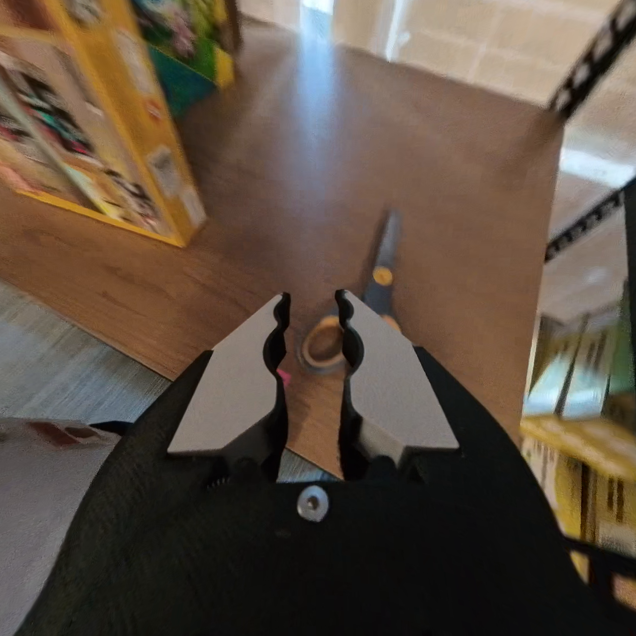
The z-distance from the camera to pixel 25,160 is 22.2 centimeters.
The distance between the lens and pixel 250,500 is 5.1 centimeters.
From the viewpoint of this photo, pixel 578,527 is 49.1 centimeters away.
